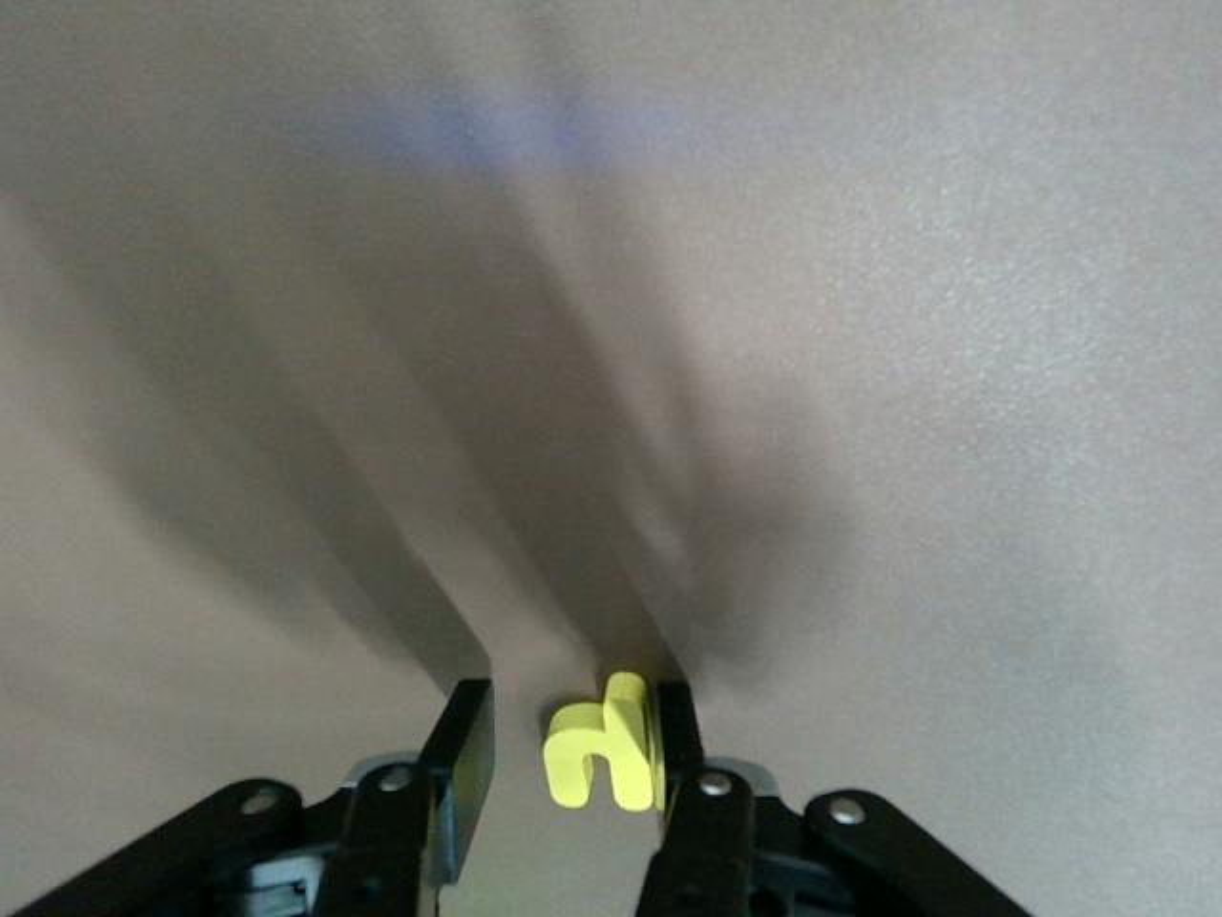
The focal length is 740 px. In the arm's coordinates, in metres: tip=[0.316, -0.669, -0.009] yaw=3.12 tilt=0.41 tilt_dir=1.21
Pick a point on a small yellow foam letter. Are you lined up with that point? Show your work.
Small yellow foam letter: at (613, 726)
Where the gripper would land: (570, 746)
Error right in the picture ≈ 0.011 m
Error up in the picture ≈ 0.015 m
Picture right, in the arm's axes = (cos(yaw), sin(yaw)) = (cos(3.12), sin(3.12)) = (-1.000, 0.022)
Picture up, in the arm's axes = (-sin(yaw), cos(yaw)) = (-0.022, -1.000)
Move = error right · picture right + error up · picture up = 0.011 · (-1.000, 0.022) + 0.015 · (-0.022, -1.000) = (-0.011, -0.015) m
New position = tip + move = (0.316, -0.669) + (-0.011, -0.015) = (0.305, -0.684) m
Length of the move = √((-0.011)² + (-0.015)²) = 0.019 m
Lined up (within 0.02 m)? 0.019 < 0.02, so yes
